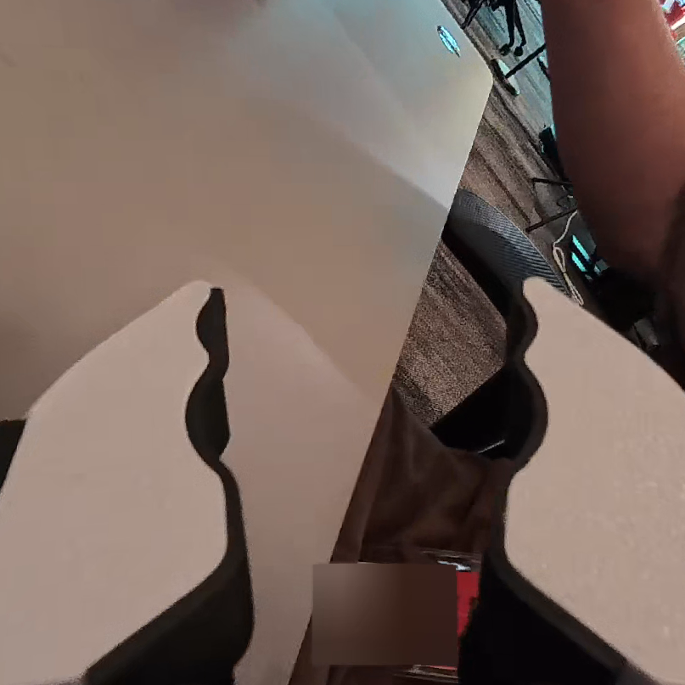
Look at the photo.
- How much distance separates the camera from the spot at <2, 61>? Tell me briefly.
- I'd estimate 223 millimetres.
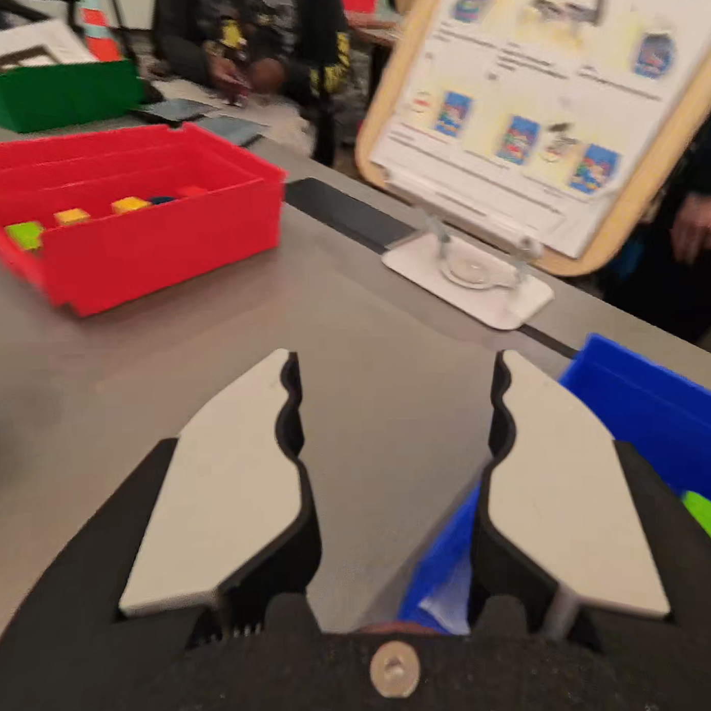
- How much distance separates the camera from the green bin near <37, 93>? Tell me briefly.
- I'd estimate 877 millimetres.
